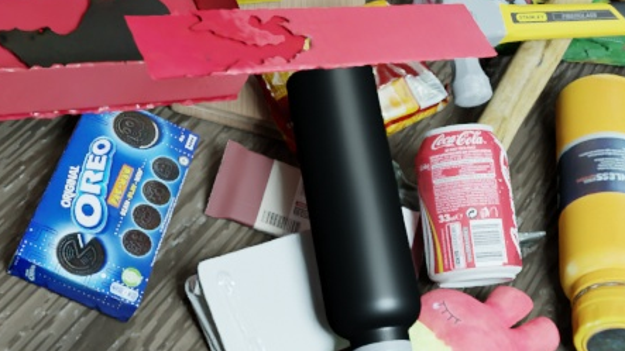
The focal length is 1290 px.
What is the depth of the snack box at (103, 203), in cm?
84.1
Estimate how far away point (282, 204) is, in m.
0.90
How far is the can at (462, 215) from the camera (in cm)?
89.8
